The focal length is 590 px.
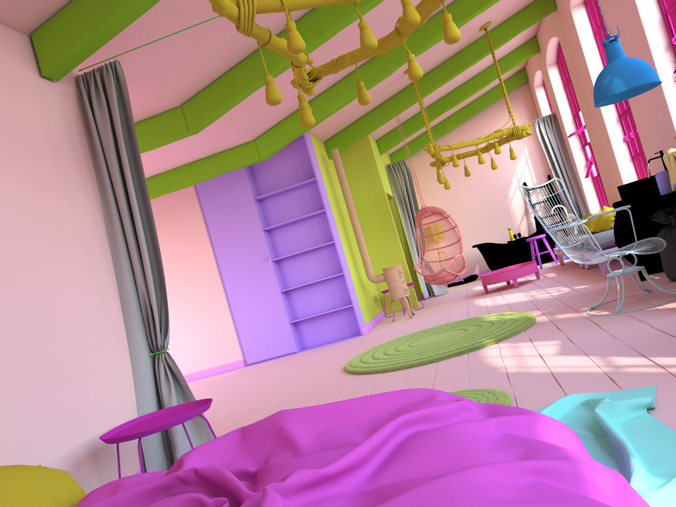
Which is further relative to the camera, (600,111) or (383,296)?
(383,296)

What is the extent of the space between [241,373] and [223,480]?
6391mm

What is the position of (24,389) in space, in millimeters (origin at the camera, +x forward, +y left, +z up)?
(2903, 1553, -639)

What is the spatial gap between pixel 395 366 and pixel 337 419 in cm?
299

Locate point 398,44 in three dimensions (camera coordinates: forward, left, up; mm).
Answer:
(4050, -418, 1492)

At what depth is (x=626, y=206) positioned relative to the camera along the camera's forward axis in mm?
5211

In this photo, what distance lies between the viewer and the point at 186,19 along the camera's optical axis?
4486 mm

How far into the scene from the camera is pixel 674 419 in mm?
2307

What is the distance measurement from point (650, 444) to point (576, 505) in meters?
1.07

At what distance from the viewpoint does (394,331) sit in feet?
25.6

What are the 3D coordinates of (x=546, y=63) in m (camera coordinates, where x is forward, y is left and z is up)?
(10.59, -3.77, 3.56)

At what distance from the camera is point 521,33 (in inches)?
396

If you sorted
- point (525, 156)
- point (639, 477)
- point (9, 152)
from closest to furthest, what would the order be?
1. point (639, 477)
2. point (9, 152)
3. point (525, 156)

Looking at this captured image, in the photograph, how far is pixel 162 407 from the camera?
393 cm

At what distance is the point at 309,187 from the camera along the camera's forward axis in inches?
339

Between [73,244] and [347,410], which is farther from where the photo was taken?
[73,244]

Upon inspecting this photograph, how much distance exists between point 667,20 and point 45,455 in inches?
251

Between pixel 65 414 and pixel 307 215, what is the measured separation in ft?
18.3

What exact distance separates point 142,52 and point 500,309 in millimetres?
4706

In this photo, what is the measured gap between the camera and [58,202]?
140 inches

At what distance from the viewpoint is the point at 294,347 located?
27.8ft

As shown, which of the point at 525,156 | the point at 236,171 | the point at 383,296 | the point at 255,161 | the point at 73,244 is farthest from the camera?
the point at 525,156
